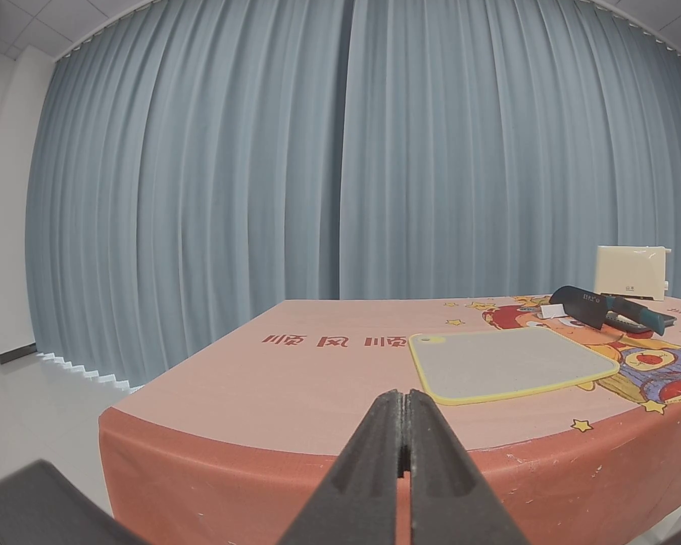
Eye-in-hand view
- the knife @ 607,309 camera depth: 11.8 inches
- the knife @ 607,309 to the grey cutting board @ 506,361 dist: 9.7 inches
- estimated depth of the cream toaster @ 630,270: 18.3 inches
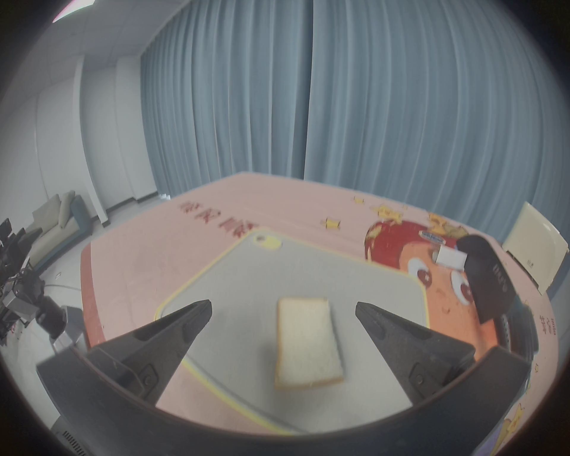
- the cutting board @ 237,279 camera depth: 6.4 inches
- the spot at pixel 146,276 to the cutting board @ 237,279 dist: 5.0 inches
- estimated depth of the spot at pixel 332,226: 10.5 inches
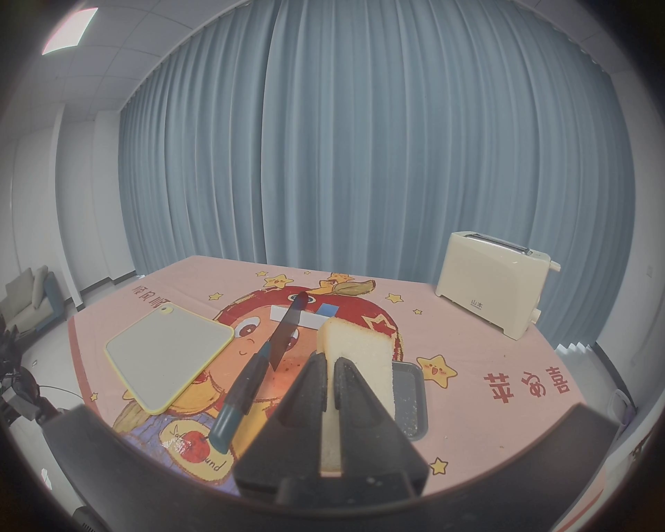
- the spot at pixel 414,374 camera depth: 8.0 inches
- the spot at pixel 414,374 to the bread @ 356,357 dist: 6.9 inches
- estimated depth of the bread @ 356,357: 3.6 inches
